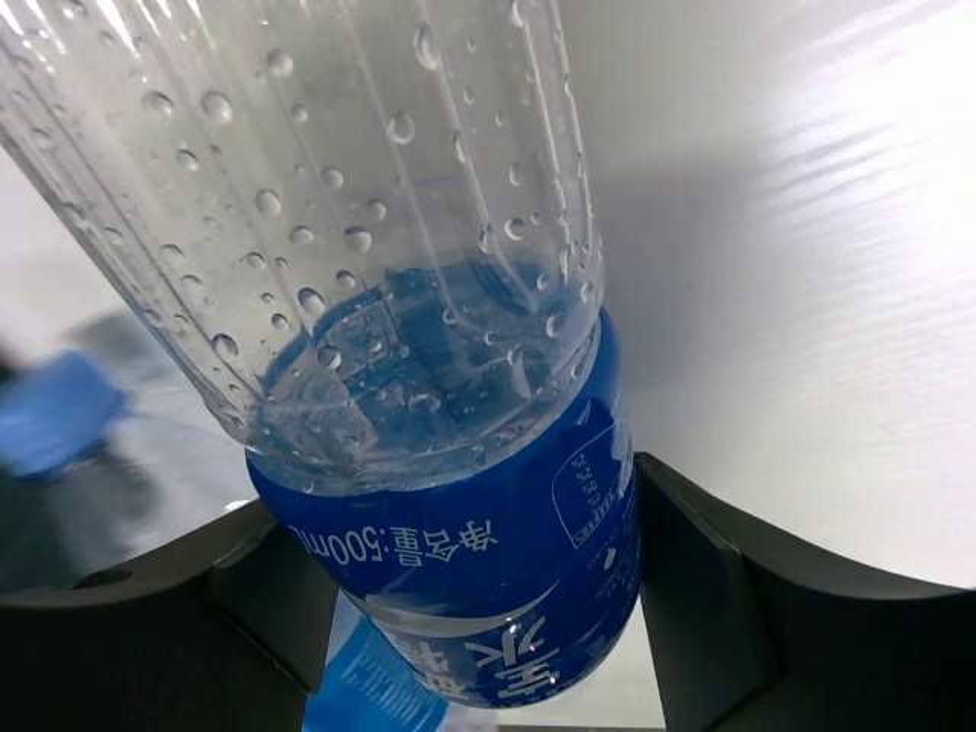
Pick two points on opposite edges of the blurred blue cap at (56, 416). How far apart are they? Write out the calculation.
Real size ≈ 2.4 cm
Opposite edges: (32, 370), (78, 457)
Apparent size = sqrt((78 - 32)^2 + (457 - 370)^2) = 98 px
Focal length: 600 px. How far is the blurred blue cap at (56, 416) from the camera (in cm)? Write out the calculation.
Depth = focal length * real size / apparent size = 600 * 2.4 / 98 = 14.7 cm
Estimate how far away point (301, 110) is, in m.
0.056
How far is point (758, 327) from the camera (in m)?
0.133
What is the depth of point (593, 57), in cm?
10.4
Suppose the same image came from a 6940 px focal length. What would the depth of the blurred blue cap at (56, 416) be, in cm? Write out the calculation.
Depth = focal length * real size / apparent size = 6940 * 2.4 / 98 = 170.0 cm
